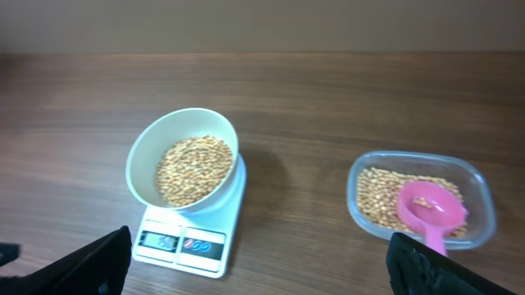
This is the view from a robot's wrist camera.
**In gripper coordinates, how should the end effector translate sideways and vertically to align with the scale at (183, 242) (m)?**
It's 0.118 m left and 0.228 m down.

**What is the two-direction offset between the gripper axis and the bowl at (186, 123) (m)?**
Shift 0.124 m left and 0.077 m down.

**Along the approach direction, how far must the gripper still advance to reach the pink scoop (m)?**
About 0.185 m, forward only.

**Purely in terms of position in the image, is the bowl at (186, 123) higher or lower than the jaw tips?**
In the image, the bowl at (186, 123) appears higher than the jaw tips.

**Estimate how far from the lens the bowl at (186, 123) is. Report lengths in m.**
The depth is 0.443 m.

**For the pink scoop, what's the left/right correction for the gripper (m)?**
Close to 0.213 m right.

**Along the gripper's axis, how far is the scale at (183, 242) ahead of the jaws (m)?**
Approx. 0.234 m.

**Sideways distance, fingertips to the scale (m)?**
It's 0.118 m left.

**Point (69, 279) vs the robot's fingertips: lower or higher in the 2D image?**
Point (69, 279) is lower in the 2D image.

